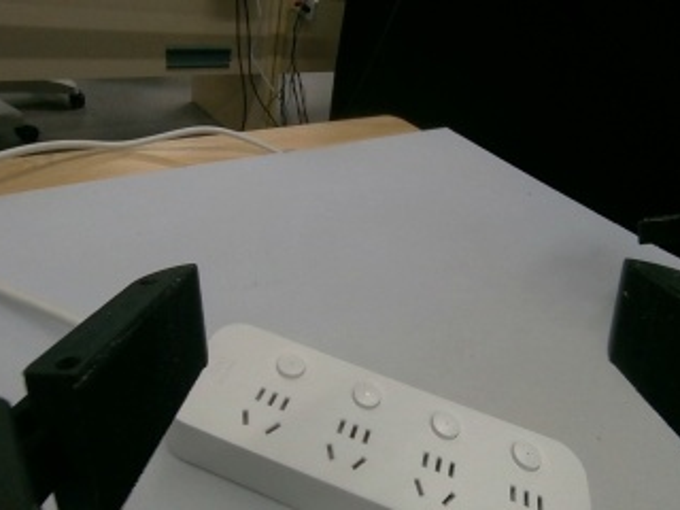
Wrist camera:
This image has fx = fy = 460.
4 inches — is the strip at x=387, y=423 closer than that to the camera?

no

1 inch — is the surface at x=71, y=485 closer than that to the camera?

no

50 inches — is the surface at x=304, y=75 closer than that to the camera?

no

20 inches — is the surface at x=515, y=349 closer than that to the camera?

yes

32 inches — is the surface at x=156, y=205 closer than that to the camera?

yes

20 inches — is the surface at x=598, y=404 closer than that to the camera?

yes

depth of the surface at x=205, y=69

56.9 inches

